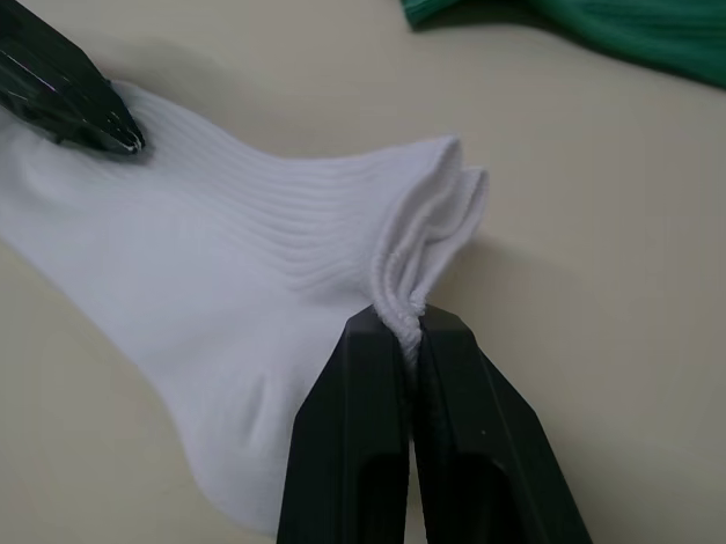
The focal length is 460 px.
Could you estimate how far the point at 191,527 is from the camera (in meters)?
0.106

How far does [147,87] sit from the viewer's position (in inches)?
8.75

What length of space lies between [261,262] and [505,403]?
88 millimetres

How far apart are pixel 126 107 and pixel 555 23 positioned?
0.196 metres

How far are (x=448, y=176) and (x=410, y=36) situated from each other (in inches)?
5.79

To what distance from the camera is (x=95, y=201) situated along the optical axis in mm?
168

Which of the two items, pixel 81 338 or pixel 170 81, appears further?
pixel 170 81

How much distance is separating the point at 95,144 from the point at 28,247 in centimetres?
4.6

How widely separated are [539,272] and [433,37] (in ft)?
0.455

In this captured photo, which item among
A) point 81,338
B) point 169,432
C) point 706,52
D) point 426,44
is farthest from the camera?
point 426,44

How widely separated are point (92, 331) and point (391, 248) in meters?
0.114

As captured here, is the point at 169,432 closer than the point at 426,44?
Yes

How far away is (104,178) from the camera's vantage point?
0.172 meters

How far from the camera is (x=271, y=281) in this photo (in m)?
0.128

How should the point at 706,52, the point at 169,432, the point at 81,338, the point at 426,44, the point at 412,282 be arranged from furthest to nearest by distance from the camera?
the point at 426,44, the point at 706,52, the point at 81,338, the point at 169,432, the point at 412,282

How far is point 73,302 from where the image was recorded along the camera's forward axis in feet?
0.503

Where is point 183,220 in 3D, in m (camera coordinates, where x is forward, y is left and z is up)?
(0.156, 0.062, 0.018)

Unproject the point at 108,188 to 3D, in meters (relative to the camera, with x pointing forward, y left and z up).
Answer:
(0.170, 0.097, 0.032)

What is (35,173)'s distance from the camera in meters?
0.175

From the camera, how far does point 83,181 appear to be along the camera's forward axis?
17.2 centimetres

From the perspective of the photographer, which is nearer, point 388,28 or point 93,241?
point 93,241

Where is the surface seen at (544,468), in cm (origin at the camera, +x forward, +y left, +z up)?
(5.9, -2.4, -2.6)

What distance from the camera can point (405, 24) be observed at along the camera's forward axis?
22.4 centimetres
